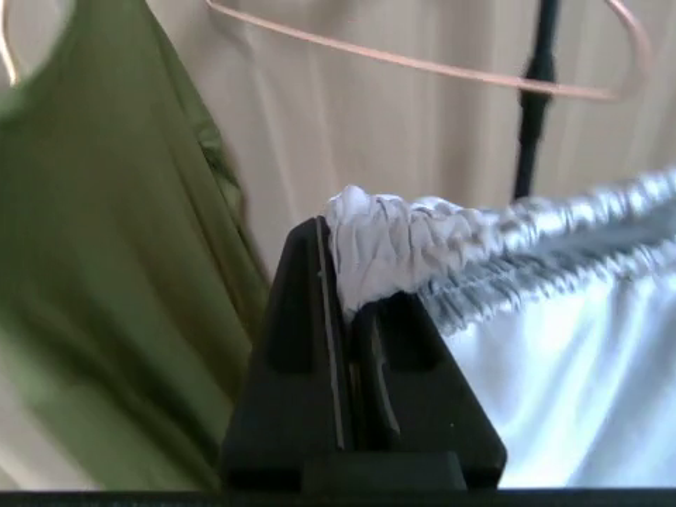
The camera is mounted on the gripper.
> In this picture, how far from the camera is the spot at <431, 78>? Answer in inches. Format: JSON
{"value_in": 28.1}
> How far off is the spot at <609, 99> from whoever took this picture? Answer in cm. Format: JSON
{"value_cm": 91.1}
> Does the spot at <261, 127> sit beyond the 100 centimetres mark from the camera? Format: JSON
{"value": false}
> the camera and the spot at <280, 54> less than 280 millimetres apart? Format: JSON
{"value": false}
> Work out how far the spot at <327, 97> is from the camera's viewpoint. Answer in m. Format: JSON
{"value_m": 0.681}
